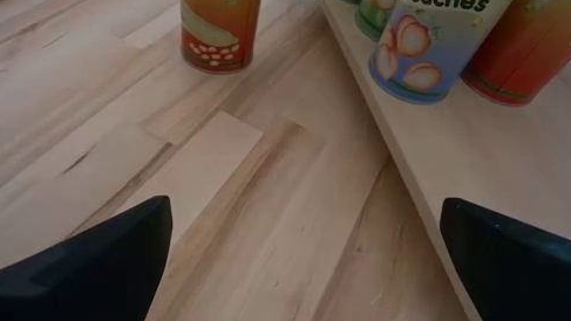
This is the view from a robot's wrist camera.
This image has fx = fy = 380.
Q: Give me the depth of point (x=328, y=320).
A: Roughly 9.0 inches.
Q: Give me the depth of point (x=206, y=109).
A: Roughly 12.1 inches.
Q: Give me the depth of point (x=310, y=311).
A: Roughly 9.0 inches.
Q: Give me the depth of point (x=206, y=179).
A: Roughly 10.6 inches.
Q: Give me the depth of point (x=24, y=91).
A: Roughly 11.1 inches.
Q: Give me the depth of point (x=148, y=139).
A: Roughly 11.0 inches.
